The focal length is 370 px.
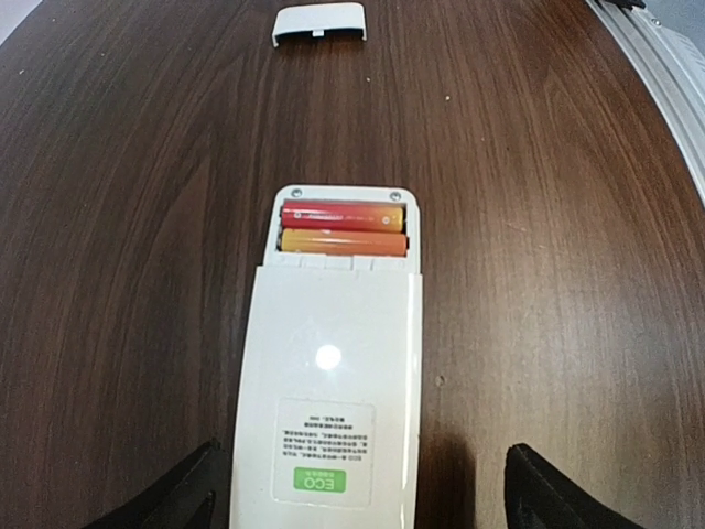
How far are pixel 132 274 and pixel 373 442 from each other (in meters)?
0.12

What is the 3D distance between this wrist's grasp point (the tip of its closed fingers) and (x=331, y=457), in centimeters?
1.0

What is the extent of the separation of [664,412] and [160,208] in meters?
0.24

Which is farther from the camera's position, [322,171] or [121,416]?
[322,171]

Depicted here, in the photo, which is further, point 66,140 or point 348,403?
point 66,140

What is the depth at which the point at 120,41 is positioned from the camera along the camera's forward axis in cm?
21.2

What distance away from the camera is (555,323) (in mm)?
127

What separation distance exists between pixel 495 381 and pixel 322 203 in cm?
8.8

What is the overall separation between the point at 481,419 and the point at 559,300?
0.06 m

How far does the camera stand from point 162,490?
0.06 metres

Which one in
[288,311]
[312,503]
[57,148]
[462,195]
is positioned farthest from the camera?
[57,148]

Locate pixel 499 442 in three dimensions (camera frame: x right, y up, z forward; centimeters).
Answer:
(4.7, -5.7, 11.2)

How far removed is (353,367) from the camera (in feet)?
0.35

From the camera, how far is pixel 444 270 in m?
0.14

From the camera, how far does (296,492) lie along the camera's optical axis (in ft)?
0.30

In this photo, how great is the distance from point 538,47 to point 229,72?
0.19m

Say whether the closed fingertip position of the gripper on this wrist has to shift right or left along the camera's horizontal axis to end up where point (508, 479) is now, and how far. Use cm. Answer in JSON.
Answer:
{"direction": "right", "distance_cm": 4.1}

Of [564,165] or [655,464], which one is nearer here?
[655,464]

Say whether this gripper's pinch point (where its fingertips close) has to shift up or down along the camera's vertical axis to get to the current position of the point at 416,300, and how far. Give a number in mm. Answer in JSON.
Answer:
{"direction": "up", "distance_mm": 45}

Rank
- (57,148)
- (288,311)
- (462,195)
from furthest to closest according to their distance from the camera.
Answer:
(57,148)
(462,195)
(288,311)

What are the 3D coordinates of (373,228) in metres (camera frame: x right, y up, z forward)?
(0.004, 0.016, 0.126)

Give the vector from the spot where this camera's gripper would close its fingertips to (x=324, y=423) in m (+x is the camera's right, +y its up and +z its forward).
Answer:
(-0.012, 0.011, 0.007)

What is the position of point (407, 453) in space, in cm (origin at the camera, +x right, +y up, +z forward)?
(1.3, -5.0, 9.7)

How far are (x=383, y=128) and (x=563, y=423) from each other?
0.14m

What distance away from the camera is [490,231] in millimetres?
141

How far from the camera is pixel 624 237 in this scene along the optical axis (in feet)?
0.46

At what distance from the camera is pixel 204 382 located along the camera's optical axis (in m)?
0.12
